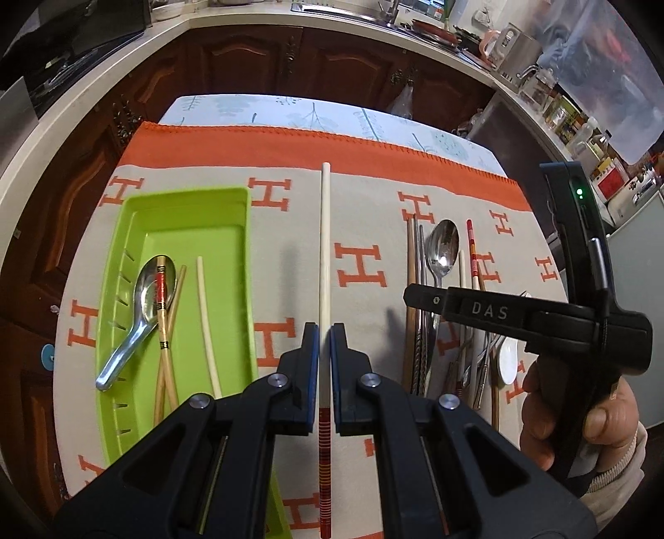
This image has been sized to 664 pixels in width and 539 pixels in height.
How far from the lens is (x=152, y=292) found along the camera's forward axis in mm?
170

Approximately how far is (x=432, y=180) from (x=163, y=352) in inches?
14.58

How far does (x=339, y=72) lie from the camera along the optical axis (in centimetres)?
66.7

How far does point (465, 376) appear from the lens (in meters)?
0.201

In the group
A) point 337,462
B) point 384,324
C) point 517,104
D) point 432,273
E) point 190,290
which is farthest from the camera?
point 517,104

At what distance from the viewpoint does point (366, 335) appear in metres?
0.208

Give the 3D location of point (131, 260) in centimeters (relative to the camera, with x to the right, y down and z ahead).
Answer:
(-16.7, -0.1, 17.4)

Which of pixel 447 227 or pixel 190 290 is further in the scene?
pixel 447 227

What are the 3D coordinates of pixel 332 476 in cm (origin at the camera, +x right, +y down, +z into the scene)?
(0.5, 16.8, 14.6)

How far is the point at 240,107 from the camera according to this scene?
0.334 metres

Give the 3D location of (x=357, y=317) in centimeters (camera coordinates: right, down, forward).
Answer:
(2.7, 4.8, 21.4)

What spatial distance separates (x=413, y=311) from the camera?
0.226m

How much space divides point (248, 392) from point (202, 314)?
0.133m

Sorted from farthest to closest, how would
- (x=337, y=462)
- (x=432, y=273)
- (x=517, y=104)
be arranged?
1. (x=517, y=104)
2. (x=432, y=273)
3. (x=337, y=462)

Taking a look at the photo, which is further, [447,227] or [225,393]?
[447,227]

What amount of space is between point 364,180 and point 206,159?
19.0cm

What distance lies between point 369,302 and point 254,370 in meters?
0.122

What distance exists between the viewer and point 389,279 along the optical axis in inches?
9.38

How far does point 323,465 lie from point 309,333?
0.068m

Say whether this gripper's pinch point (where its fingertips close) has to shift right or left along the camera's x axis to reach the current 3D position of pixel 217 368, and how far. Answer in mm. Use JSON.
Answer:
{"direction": "left", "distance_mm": 81}

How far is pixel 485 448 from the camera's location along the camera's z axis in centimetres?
4.4

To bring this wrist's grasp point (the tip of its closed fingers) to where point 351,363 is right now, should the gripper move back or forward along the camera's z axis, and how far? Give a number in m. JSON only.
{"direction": "back", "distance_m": 0.040}

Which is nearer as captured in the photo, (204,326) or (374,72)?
(204,326)

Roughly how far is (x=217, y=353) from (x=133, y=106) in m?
0.527

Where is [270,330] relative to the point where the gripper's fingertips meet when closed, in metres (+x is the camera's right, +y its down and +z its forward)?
(-0.043, 0.020, 0.063)

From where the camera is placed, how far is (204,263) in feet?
0.670

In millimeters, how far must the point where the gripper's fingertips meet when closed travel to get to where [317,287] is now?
90
